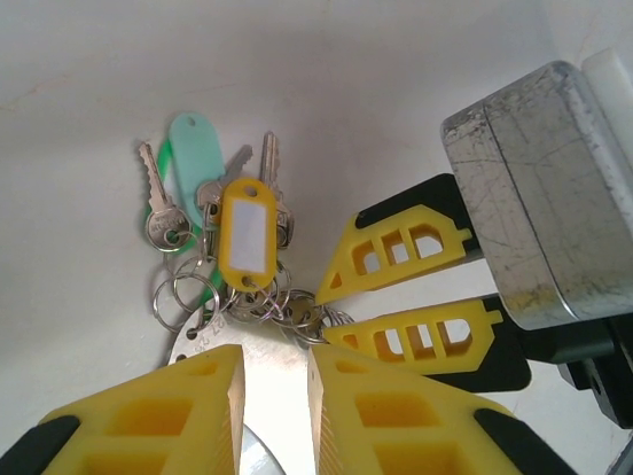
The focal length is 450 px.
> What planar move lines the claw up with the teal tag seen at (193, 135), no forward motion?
left by 33 mm, up by 15 mm
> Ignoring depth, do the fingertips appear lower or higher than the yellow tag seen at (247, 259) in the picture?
lower
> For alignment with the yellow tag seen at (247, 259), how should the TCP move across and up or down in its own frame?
left by 10 mm, down by 21 mm
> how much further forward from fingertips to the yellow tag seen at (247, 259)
about 71 mm
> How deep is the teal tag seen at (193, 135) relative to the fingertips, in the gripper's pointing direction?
about 107 mm
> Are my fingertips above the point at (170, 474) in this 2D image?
yes
